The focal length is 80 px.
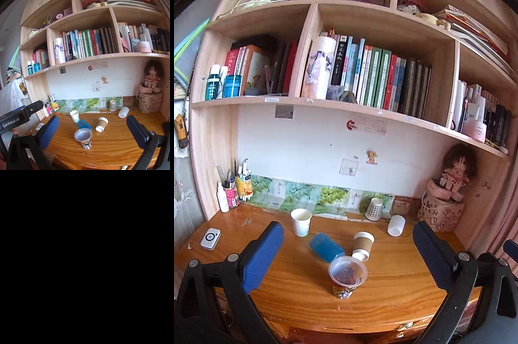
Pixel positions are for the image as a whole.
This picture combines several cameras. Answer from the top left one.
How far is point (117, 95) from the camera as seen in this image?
2.201 ft

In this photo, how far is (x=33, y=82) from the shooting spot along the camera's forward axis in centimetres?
67.4

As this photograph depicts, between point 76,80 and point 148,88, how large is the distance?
622 mm

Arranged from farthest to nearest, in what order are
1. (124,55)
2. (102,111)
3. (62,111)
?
(62,111) > (102,111) > (124,55)

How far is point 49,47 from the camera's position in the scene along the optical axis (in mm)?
418

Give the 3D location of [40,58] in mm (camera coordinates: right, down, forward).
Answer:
(-415, -254, 634)

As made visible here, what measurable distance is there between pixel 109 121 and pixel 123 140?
205 millimetres

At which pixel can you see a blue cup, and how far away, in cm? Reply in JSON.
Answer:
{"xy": [84, 124], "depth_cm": 47.8}

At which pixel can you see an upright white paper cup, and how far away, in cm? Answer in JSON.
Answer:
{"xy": [74, 115], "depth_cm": 57.2}

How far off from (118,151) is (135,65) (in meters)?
0.628

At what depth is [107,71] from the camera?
2.119 ft

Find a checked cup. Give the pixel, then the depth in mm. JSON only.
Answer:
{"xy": [113, 105], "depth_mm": 631}

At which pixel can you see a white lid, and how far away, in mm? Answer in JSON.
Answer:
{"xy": [103, 119], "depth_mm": 481}

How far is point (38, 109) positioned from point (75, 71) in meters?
0.624

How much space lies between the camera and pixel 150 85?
0.464 metres

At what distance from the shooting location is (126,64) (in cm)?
57.8

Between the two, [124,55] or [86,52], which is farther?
[86,52]

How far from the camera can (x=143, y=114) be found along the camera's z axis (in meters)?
0.486

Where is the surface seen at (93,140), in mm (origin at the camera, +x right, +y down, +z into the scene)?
(41, 327, 393)

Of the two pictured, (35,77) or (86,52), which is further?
(35,77)

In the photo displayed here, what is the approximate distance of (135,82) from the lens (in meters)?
0.590
